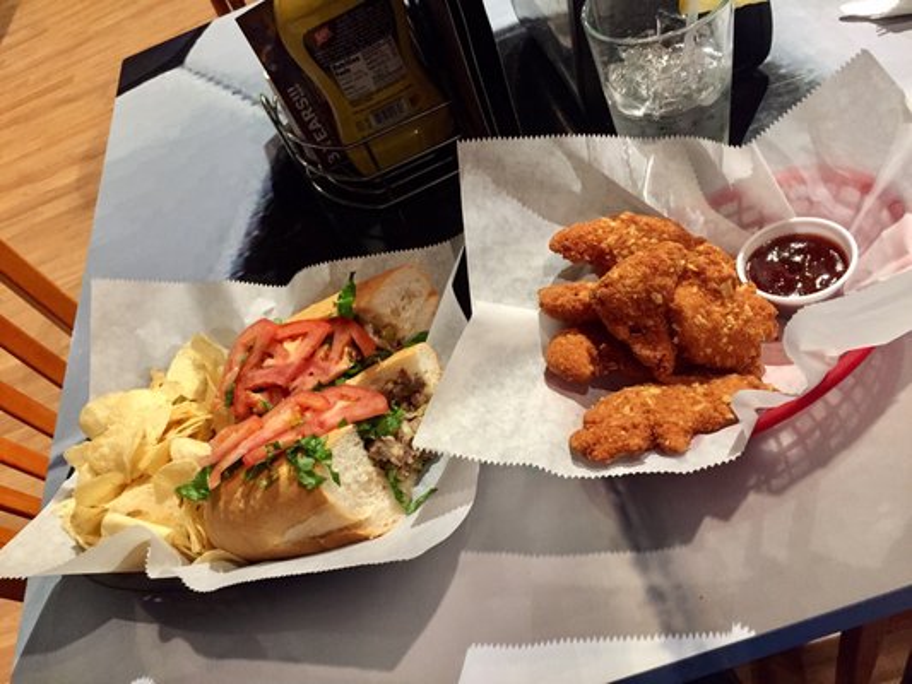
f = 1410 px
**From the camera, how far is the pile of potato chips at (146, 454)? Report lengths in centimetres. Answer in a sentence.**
The depth of the pile of potato chips at (146, 454) is 84.0 centimetres.

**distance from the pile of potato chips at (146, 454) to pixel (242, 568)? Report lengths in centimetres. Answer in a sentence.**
The actual distance between the pile of potato chips at (146, 454) and pixel (242, 568) is close to 9.9 centimetres.

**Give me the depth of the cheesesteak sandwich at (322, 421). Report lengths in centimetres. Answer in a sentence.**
From where the picture was taken, the cheesesteak sandwich at (322, 421) is about 78.9 centimetres away.

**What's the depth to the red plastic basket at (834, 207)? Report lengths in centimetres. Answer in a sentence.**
The distance between the lens and the red plastic basket at (834, 207) is 82.0 centimetres.

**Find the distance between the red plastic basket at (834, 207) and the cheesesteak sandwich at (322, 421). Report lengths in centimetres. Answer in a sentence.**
The estimated distance from the cheesesteak sandwich at (322, 421) to the red plastic basket at (834, 207) is 32.1 centimetres.

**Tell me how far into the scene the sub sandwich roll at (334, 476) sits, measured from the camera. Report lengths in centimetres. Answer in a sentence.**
The range from the camera to the sub sandwich roll at (334, 476) is 76.9 centimetres.

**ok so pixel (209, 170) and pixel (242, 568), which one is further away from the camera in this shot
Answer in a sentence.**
Seen from the camera, of pixel (209, 170) and pixel (242, 568) the further one is pixel (209, 170).

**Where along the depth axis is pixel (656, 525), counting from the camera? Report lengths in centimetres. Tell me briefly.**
Measured from the camera, pixel (656, 525) is 74.6 centimetres away.

